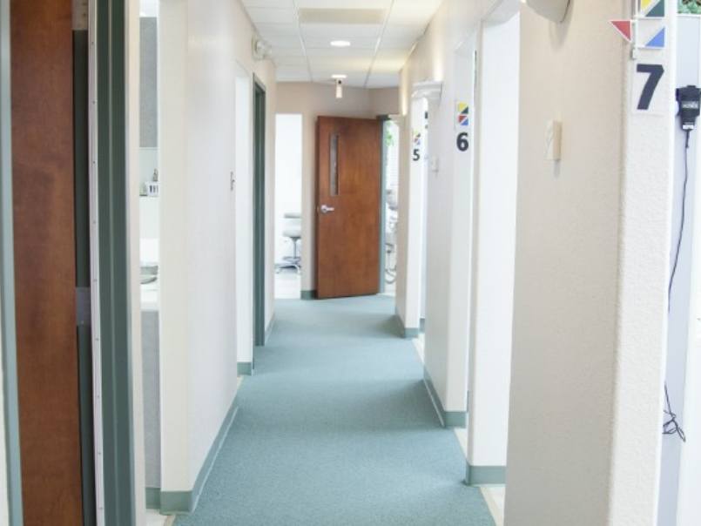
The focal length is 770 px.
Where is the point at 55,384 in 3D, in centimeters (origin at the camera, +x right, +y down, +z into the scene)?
(-75, 31, 196)

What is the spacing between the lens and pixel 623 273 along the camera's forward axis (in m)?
1.51

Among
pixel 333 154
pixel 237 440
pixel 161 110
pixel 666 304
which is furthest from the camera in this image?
pixel 333 154

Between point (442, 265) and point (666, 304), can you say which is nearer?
point (666, 304)

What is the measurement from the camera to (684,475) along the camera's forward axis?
2320 millimetres

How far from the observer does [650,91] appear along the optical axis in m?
1.47

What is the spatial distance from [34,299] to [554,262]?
1.31 metres

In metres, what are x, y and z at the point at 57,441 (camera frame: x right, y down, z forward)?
(-0.76, 0.46, 1.98)

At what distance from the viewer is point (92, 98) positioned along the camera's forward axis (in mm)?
1929

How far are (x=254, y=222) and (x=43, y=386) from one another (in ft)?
12.9

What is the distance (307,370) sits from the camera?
5.34 m

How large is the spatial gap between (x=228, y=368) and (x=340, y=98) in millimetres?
4862

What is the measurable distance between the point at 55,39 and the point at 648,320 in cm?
150

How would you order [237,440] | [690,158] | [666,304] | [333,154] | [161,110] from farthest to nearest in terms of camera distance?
[333,154] > [237,440] > [161,110] > [690,158] > [666,304]

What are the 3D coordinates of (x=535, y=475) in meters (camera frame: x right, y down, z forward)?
(0.52, 0.59, 2.14)

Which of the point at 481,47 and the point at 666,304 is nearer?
the point at 666,304

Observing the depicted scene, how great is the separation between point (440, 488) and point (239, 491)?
87 centimetres

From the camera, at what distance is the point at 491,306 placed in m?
3.26

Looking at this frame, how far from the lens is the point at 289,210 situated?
10.9 metres

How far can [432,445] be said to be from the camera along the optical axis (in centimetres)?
391

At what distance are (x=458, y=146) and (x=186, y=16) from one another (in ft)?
4.90

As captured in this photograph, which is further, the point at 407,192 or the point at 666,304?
the point at 407,192

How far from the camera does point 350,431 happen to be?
4102 mm
